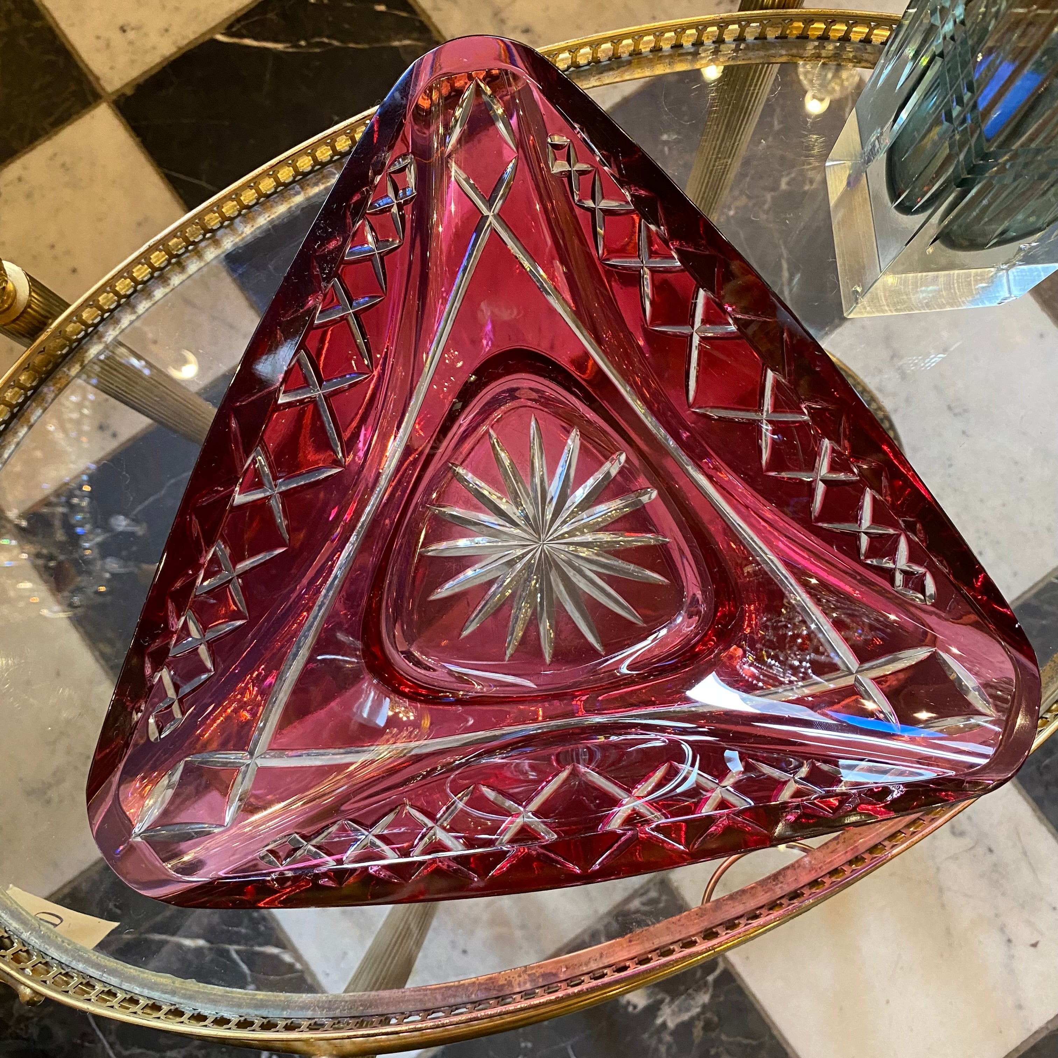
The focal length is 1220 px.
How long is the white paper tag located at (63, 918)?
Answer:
Approximately 1.8 in.
